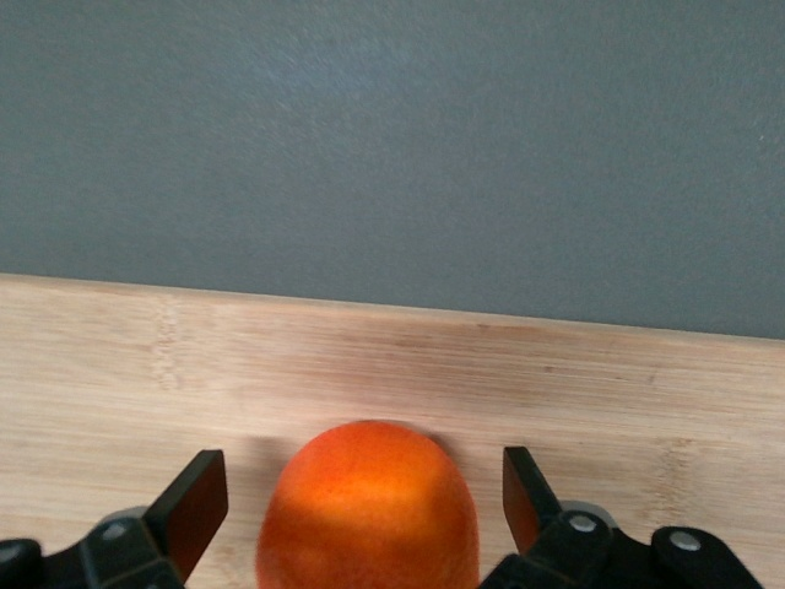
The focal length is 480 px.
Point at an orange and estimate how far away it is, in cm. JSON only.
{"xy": [372, 506], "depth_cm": 12.7}
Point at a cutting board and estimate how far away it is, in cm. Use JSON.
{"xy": [650, 423], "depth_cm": 16.4}
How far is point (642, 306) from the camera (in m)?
0.172
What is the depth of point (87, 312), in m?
0.169
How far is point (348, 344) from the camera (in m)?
0.166
